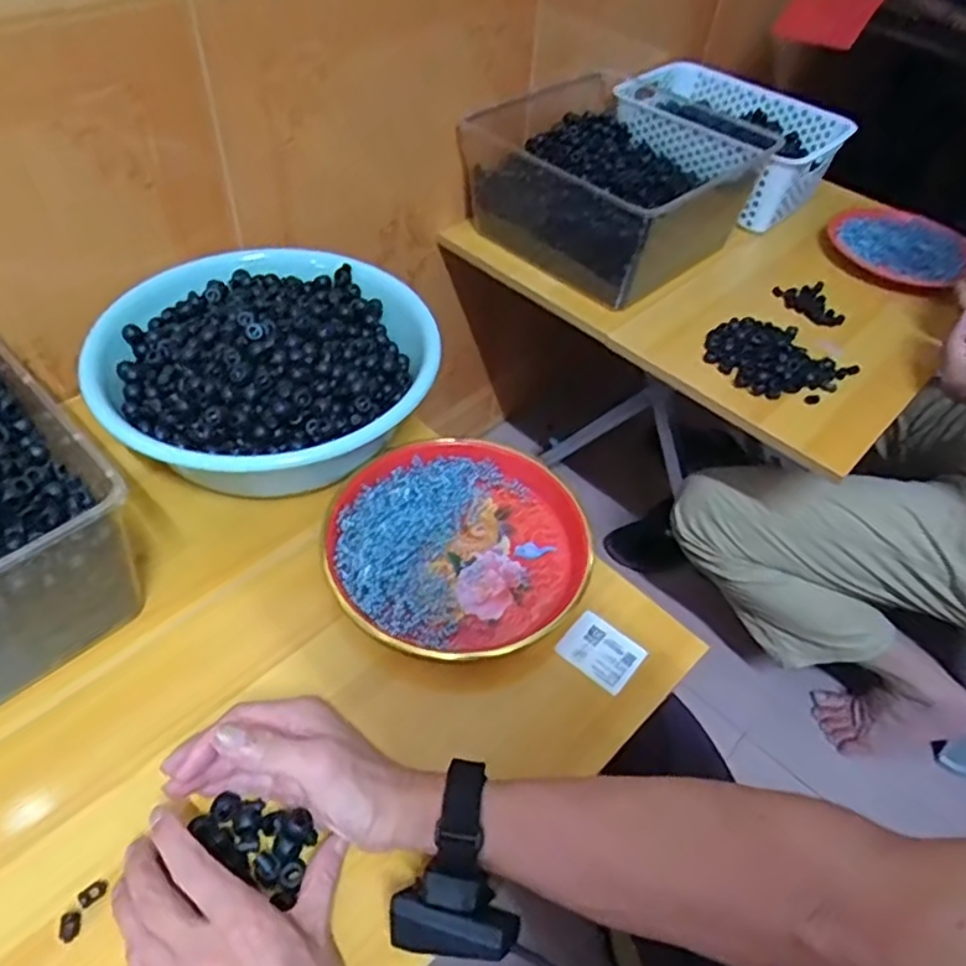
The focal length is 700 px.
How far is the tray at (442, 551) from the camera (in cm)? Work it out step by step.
Edge pixels: (324, 549), (592, 549)
Physical span ≈ 23.1 cm
Apparent span = 592 - 324 = 268 px
Depth = focal length · physical span / apparent span = 700 · 23.1 / 268 = 60.3 cm
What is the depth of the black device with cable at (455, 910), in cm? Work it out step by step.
Edge pixels: (389, 906), (520, 921)
Physical span ≈ 7.5 cm
Apparent span = √((520 - 389)² + (921 - 906)²) = 132 px
Depth = focal length · physical span / apparent span = 700 · 7.5 / 132 = 39.8 cm
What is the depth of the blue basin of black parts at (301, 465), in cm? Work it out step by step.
Edge pixels: (78, 372), (439, 372)
Physical span ≈ 33.4 cm
Apparent span = 439 - 78 = 361 px
Depth = focal length · physical span / apparent span = 700 · 33.4 / 361 = 64.8 cm
